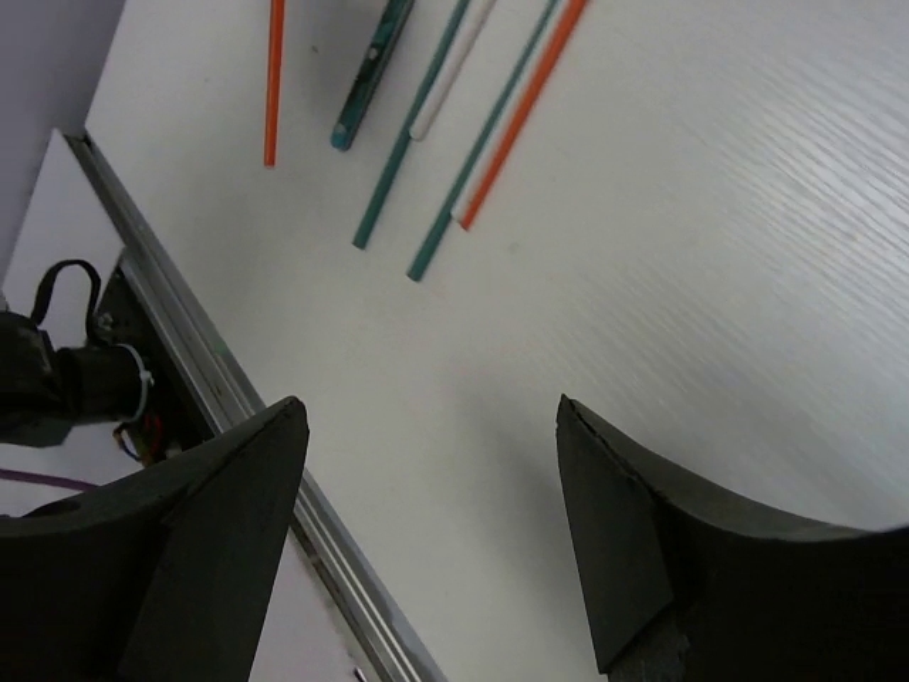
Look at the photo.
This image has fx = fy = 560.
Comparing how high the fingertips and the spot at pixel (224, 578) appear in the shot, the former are higher.
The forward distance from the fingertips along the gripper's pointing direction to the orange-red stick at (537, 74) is 7 inches.
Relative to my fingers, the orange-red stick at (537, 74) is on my right.
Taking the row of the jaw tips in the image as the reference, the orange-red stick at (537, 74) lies above it.
